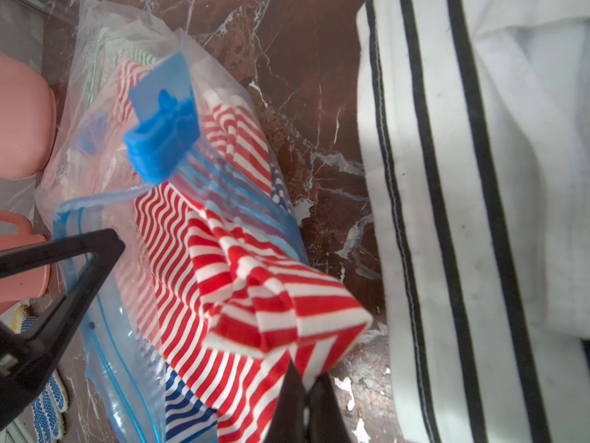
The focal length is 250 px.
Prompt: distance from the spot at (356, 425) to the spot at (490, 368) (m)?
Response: 0.082 m

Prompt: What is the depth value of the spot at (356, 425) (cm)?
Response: 13.8 cm

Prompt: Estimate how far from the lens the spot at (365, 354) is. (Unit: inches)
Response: 5.4 in

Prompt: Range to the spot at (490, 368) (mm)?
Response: 92 mm

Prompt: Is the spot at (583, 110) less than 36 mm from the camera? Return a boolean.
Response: False

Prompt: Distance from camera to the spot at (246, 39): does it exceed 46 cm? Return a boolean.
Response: False

